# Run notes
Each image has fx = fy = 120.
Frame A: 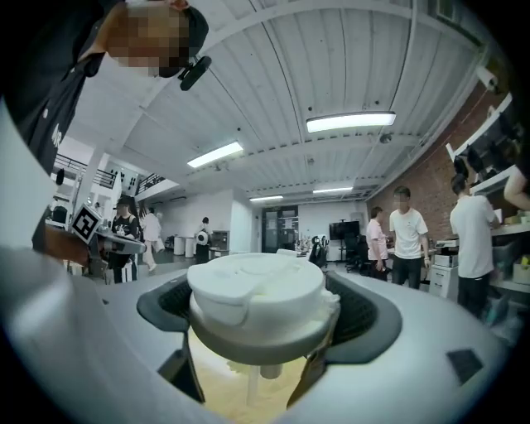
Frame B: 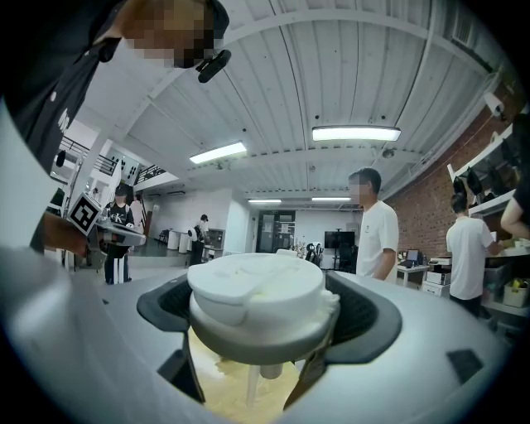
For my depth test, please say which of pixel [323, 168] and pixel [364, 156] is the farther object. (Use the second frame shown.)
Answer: I'd go with pixel [323, 168].
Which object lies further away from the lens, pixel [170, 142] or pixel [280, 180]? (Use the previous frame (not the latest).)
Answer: Pixel [280, 180] lies farther out.
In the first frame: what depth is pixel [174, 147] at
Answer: It's 2.25 meters away.
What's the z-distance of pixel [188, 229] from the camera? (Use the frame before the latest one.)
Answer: About 4.68 meters.
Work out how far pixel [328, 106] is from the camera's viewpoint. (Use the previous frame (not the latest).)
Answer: Maybe 1.40 meters.
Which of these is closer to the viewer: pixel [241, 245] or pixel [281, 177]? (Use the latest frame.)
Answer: Pixel [281, 177] is closer.
